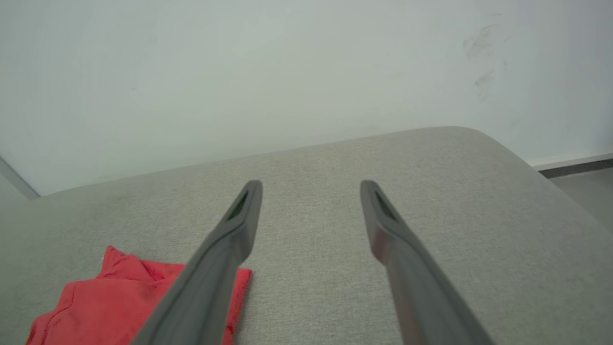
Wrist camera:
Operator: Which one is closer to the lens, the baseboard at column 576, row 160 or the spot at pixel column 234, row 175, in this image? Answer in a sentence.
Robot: Pretty sure it's the spot at pixel column 234, row 175.
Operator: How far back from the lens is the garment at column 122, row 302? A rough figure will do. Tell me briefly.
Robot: Looks like 24 cm.
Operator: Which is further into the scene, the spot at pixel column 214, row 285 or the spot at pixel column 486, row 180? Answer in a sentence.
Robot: That's the spot at pixel column 486, row 180.
